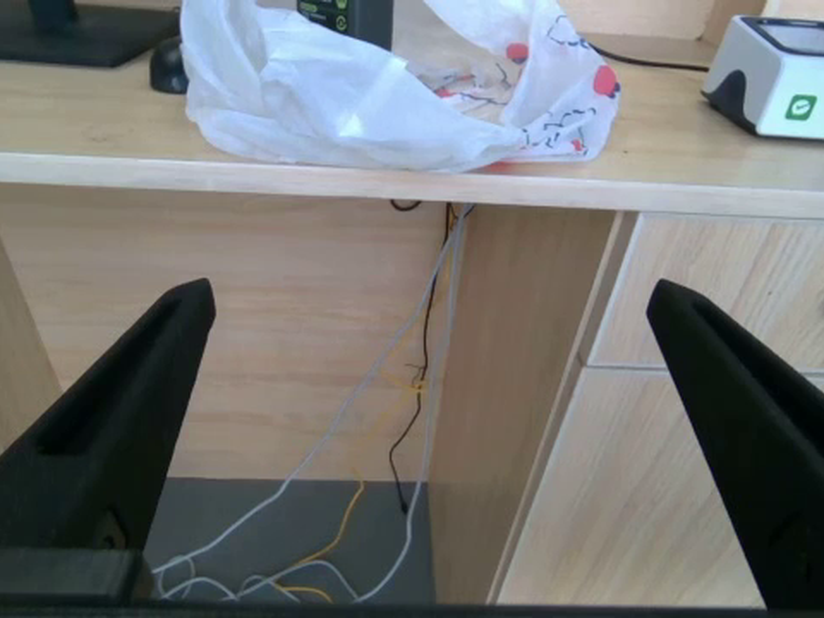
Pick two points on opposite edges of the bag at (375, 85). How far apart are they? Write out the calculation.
Physical size ≈ 28.9 cm
Edges: (189, 85), (618, 85)
Apparent size = 618 − 189 = 429 px
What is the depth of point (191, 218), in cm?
84.9
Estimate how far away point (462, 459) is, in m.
0.821
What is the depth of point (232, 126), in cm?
32.4
